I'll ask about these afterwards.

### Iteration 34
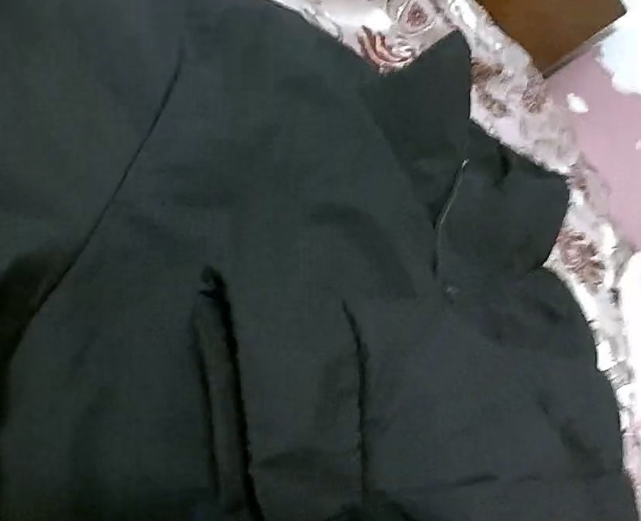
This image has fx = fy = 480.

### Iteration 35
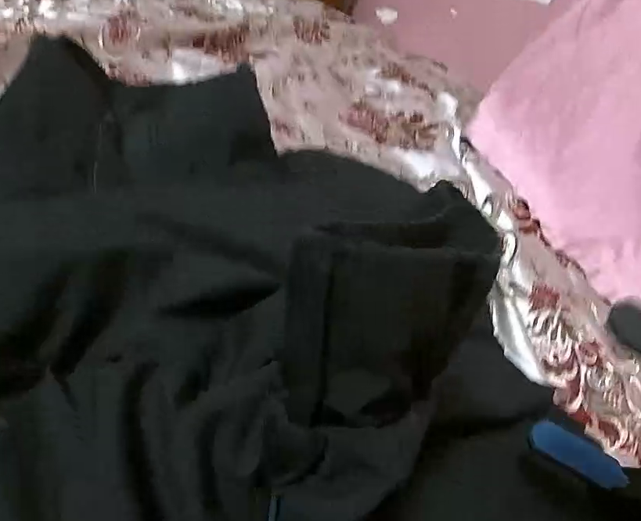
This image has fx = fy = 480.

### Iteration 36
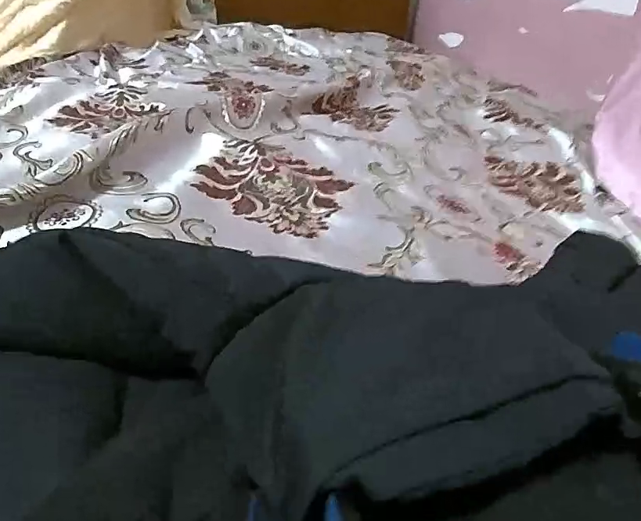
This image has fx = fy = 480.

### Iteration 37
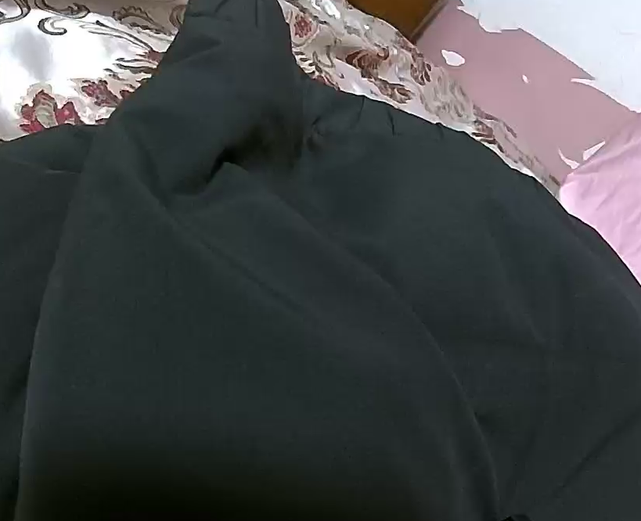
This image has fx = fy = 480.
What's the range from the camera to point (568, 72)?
123.4 centimetres
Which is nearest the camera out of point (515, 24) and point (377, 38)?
point (377, 38)
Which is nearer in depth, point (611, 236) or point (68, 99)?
point (68, 99)
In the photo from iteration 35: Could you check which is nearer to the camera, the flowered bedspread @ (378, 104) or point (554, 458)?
point (554, 458)
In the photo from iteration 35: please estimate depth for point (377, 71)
95.2 centimetres
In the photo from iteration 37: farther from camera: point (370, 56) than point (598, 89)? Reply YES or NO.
NO
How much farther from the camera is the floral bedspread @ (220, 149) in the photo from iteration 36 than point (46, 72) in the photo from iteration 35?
20.9 centimetres
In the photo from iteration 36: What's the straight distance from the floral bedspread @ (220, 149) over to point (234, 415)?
38.8 centimetres
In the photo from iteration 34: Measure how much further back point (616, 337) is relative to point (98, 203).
48.4 centimetres
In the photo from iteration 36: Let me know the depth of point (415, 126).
69.7 centimetres
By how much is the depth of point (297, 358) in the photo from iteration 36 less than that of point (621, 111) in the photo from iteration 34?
114.4 centimetres
